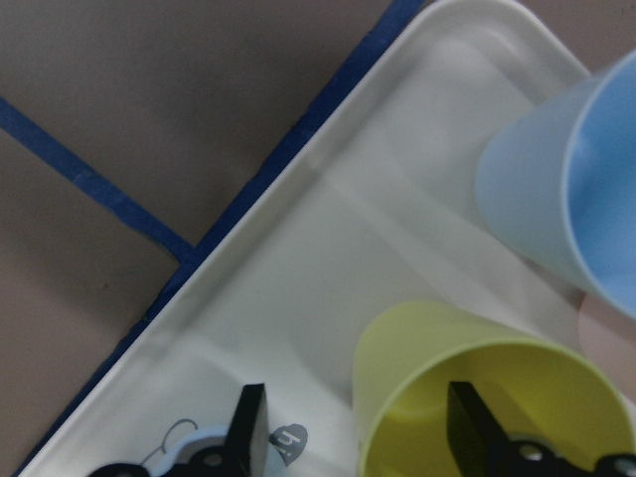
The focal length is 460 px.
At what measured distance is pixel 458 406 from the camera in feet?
0.452

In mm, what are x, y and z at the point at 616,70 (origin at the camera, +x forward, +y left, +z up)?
(109, -70, 41)

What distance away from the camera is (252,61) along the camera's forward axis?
18.7 cm

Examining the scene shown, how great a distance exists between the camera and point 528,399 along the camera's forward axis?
0.525ft

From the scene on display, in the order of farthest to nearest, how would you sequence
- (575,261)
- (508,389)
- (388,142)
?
1. (388,142)
2. (508,389)
3. (575,261)

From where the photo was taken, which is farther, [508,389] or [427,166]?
[427,166]

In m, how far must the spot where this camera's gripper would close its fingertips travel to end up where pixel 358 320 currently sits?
0.044

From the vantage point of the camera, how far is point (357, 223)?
0.632ft

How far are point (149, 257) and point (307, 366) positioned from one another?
0.081 meters

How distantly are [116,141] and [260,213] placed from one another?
2.56 inches

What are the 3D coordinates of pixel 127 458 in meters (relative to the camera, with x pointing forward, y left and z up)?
(0.198, 0.083, -0.094)

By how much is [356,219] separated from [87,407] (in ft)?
0.447

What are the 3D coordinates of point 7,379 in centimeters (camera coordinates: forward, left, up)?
(19.3, 13.2, -5.8)

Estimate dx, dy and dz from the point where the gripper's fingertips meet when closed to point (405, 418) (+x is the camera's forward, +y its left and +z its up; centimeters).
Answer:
(3.3, -2.3, -1.8)

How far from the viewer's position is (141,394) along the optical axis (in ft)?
0.640

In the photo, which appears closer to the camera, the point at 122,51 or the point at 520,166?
the point at 520,166

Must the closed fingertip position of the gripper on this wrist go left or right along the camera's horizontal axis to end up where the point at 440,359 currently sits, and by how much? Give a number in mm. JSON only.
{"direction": "right", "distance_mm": 18}

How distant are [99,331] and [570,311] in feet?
0.659

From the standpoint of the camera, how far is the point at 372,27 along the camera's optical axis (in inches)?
7.43

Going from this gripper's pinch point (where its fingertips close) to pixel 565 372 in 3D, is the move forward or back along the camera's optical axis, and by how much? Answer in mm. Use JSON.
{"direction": "back", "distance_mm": 28}

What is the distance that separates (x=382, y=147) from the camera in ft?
0.623

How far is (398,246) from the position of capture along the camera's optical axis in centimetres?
19.4

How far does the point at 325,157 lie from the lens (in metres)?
0.189

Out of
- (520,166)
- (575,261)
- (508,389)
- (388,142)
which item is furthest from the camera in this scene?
(388,142)

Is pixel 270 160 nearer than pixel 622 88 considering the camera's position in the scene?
No

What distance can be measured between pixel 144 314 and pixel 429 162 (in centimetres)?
13.6

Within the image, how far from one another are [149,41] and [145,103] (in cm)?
2.5
